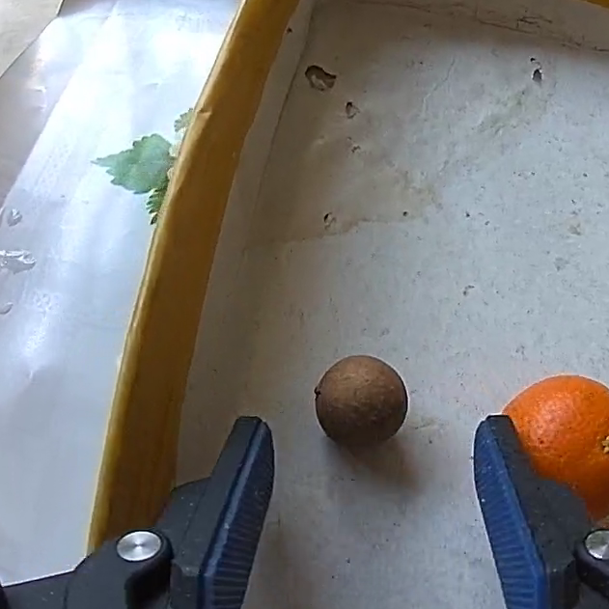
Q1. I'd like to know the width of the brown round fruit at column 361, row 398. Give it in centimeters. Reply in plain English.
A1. A grasp on the brown round fruit at column 361, row 398 requires a jaw opening of about 2.0 cm.

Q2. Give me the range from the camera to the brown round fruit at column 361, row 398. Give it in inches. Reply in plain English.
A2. From the lens, the brown round fruit at column 361, row 398 is about 4.8 in away.

